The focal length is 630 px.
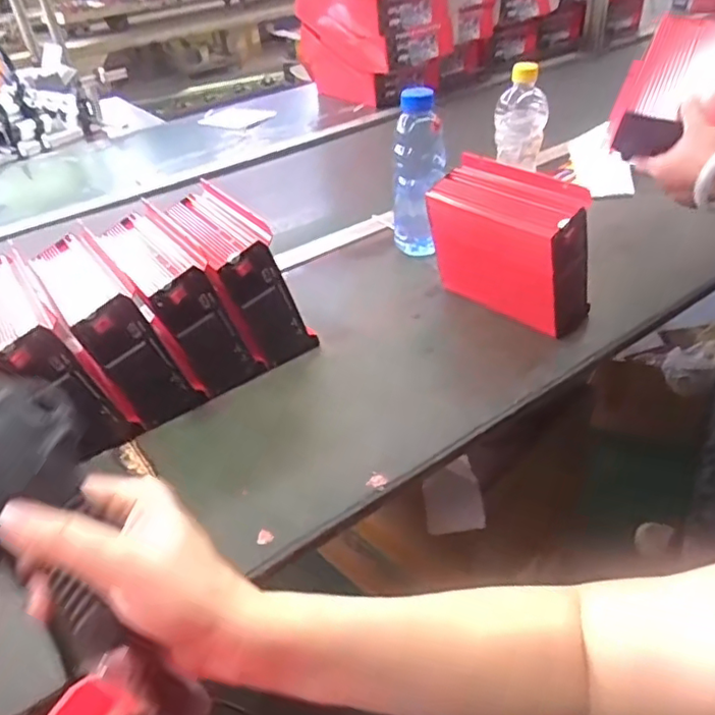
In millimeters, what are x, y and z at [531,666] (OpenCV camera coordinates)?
(92, 165, 333)

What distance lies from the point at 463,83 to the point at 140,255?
3.853 feet

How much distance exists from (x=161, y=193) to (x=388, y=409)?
0.68m

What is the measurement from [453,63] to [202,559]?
4.648 ft

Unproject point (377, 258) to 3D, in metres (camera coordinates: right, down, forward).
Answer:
(0.027, -0.136, 0.857)

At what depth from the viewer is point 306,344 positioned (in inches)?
26.62

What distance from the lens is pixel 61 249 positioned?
0.62 metres

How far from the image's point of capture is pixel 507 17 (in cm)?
142.7

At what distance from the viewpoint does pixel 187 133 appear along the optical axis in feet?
4.51

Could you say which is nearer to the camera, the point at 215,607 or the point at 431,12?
the point at 215,607

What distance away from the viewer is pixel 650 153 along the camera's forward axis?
26.59 inches

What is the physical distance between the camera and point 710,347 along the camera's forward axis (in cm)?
133.2

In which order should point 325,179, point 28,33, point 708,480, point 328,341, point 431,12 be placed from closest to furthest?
1. point 328,341
2. point 708,480
3. point 325,179
4. point 431,12
5. point 28,33

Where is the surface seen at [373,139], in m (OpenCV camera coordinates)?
(0.027, -0.373, 1.069)

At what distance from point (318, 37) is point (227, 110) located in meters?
0.29

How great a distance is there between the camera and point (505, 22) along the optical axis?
143.6cm

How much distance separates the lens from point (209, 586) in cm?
29.7

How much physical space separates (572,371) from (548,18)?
1207mm

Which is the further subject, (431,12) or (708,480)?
(431,12)

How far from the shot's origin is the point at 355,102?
4.642 ft

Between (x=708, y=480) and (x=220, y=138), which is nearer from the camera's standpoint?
(x=708, y=480)

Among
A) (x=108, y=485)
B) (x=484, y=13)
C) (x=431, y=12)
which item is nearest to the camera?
(x=108, y=485)

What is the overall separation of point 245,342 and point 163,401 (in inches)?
3.90
